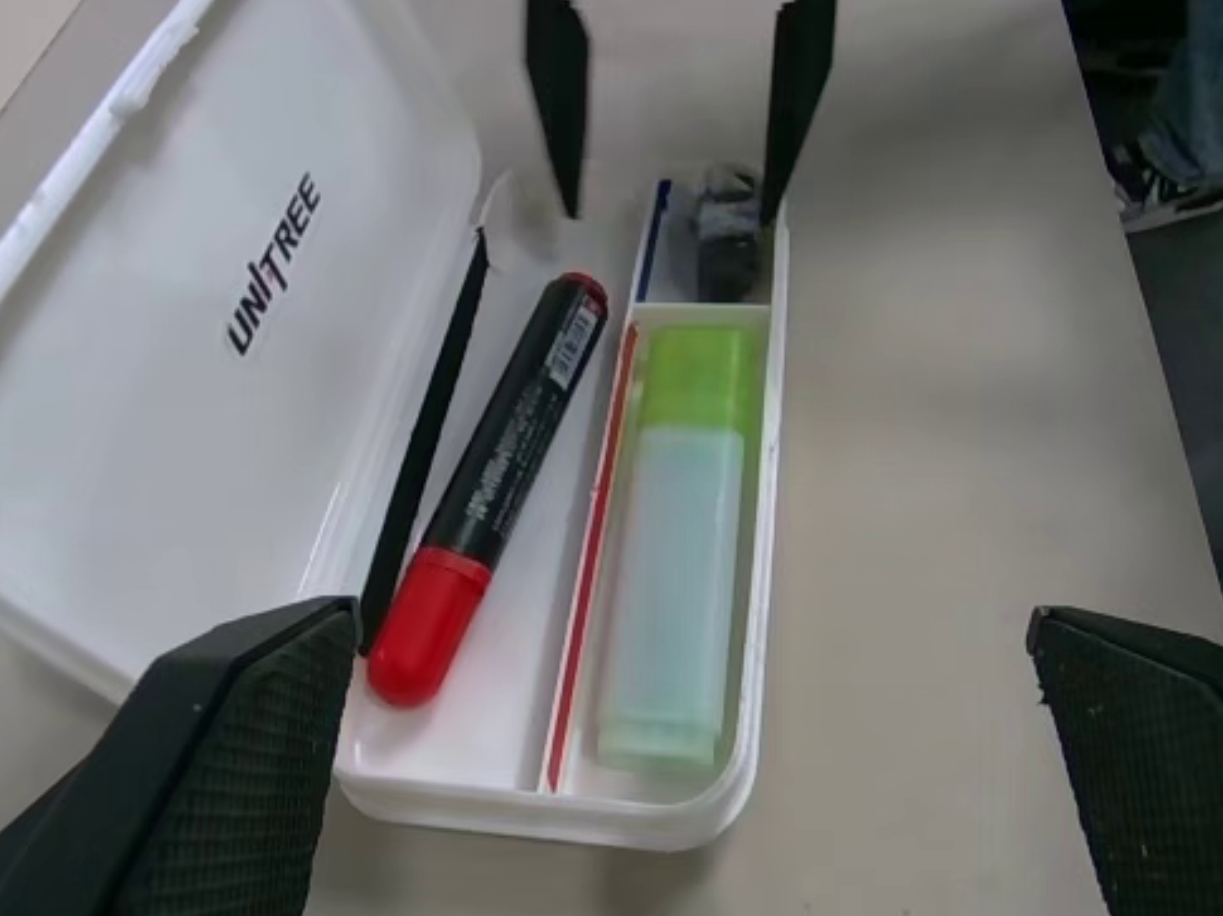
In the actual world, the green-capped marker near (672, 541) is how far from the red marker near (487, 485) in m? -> Straight line: 0.043 meters.
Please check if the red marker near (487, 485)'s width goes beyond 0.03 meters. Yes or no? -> no
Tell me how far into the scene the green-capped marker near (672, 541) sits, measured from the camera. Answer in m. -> Estimated at 0.219 meters.
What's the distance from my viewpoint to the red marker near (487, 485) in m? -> 0.223 meters.
